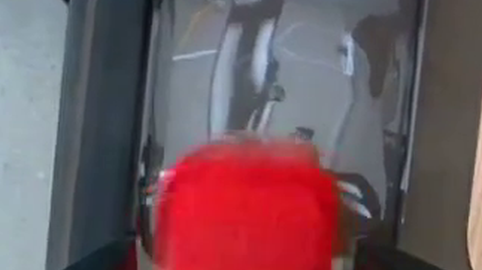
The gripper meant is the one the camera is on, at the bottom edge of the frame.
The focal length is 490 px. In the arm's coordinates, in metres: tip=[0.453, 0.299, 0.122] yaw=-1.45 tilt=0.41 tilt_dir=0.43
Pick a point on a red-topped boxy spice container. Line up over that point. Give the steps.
Red-topped boxy spice container: at (248, 261)
Spot straight below the gripper: (253, 249)
Offset right in the picture ~ -0.001 m
Offset up in the picture ~ -0.004 m
Picture right, in the arm's axes = (cos(yaw), sin(yaw)) = (cos(-1.45), sin(-1.45)) = (0.121, -0.993)
Picture up, in the arm's axes = (-sin(yaw), cos(yaw)) = (0.993, 0.121)
Move = offset right * picture right + offset up * picture up = -0.001 * (0.121, -0.993) + (-0.004) * (0.993, 0.121) = (-0.004, 0.001) m
New position = tip + move = (0.453, 0.299) + (-0.004, 0.001) = (0.449, 0.300) m
Distance to move = sqrt((-0.004)**2 + 0.001**2) = 0.004 m
Lined up to begin with (within 0.02 m)? 0.004 < 0.02, so yes
